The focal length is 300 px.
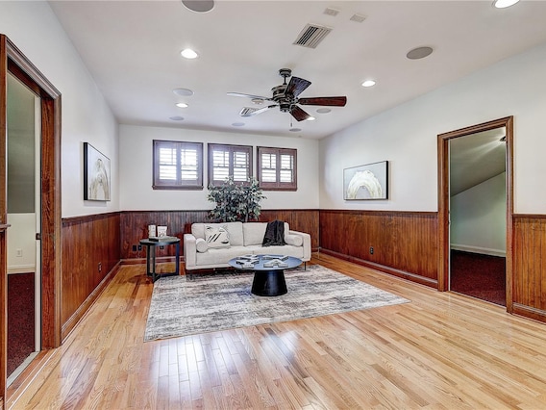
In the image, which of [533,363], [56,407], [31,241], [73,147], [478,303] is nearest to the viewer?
[56,407]

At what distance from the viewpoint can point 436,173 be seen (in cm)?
427

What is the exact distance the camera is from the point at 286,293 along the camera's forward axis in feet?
13.3

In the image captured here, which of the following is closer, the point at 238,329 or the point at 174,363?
the point at 174,363

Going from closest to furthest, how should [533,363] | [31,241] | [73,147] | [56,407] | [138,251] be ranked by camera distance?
[56,407], [533,363], [73,147], [31,241], [138,251]

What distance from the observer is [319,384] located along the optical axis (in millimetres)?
2041

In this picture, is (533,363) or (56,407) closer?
(56,407)

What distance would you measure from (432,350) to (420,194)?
8.71 feet

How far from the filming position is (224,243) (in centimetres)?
538

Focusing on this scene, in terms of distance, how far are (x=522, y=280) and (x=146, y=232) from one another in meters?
6.03

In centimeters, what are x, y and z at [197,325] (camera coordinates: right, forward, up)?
(-76, 303, -121)

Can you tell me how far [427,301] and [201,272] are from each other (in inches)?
140

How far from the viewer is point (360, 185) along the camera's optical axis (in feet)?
19.0

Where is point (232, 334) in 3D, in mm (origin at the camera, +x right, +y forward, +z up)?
(-382, 2830, -1212)

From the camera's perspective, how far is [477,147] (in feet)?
17.5

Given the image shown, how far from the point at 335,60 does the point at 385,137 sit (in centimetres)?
231

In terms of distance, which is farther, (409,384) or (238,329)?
(238,329)

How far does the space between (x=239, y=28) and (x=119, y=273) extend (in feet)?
14.6

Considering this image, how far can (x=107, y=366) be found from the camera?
228cm

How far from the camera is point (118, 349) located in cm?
253

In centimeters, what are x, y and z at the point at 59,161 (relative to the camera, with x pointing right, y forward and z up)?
(-184, 260, 38)

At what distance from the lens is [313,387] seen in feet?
6.59

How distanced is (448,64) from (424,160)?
1424 mm
